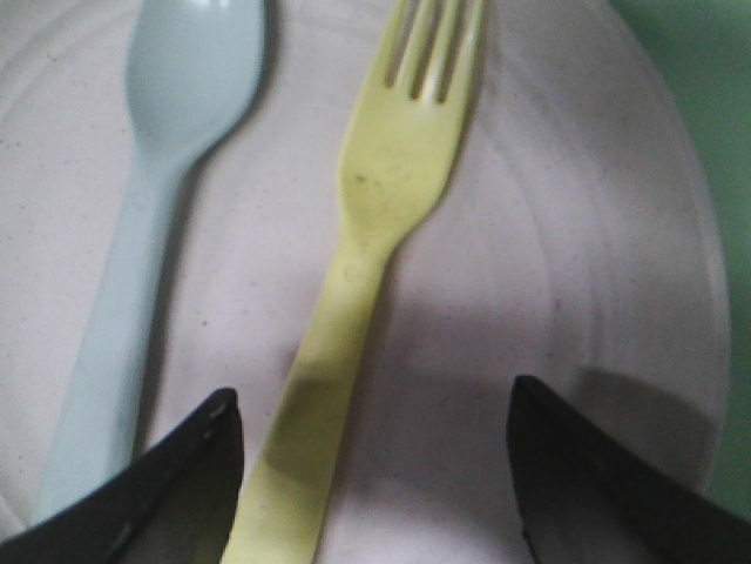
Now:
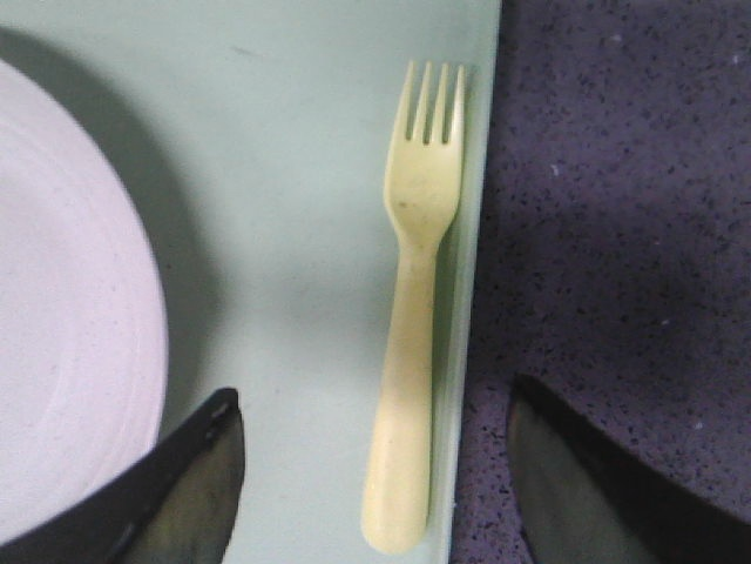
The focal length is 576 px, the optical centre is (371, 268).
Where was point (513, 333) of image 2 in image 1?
out of view
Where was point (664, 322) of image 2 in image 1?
out of view
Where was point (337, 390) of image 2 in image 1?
out of view
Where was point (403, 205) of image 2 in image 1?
moved
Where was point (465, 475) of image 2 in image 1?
out of view
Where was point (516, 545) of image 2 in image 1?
out of view
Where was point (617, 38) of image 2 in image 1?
out of view
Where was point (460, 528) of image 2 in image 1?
out of view
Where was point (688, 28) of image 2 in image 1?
out of view
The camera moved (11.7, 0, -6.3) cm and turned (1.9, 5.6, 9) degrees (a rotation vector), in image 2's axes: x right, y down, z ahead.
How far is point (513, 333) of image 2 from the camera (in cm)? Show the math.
Same point in image 1: out of view, so can't triangulate
Estimated depth ≈ 19.8 cm
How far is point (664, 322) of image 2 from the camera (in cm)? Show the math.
Same point in image 1: out of view, so can't triangulate
Estimated depth ≈ 19.6 cm
